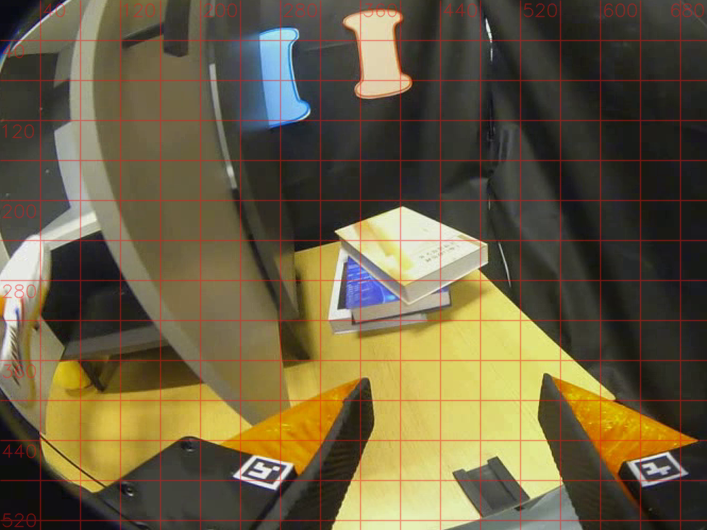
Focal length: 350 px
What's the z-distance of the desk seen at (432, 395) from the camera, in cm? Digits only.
40.2

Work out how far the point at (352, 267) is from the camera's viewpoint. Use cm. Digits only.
61.5

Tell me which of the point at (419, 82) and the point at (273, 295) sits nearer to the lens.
point at (273, 295)

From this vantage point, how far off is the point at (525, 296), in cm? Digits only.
91.3

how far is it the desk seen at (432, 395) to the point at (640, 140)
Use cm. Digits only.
62.8

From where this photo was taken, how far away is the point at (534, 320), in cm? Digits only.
90.6

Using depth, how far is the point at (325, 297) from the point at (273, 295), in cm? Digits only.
24.8

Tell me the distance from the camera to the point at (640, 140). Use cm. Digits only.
41.7

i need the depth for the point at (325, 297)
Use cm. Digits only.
65.5

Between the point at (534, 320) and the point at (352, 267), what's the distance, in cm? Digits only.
64.4

